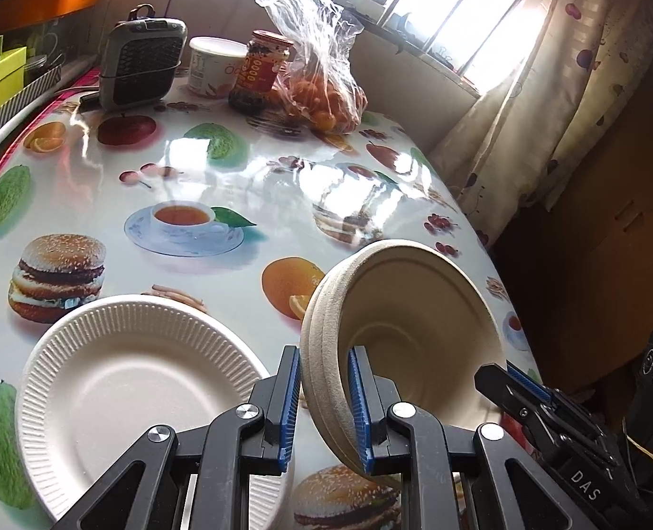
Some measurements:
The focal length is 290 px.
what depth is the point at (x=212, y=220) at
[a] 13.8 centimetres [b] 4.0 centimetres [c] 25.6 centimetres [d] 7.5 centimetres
[c]

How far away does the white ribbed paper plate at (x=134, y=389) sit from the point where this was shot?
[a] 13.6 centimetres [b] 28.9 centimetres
[a]

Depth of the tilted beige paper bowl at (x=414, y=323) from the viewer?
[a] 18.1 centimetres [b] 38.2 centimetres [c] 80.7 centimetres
[a]

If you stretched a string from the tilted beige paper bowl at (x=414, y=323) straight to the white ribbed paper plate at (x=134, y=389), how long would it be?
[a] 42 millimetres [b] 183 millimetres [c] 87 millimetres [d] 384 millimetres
[b]

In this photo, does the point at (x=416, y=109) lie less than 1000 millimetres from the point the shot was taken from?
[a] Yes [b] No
[a]

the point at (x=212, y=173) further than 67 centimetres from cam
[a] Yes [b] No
[b]

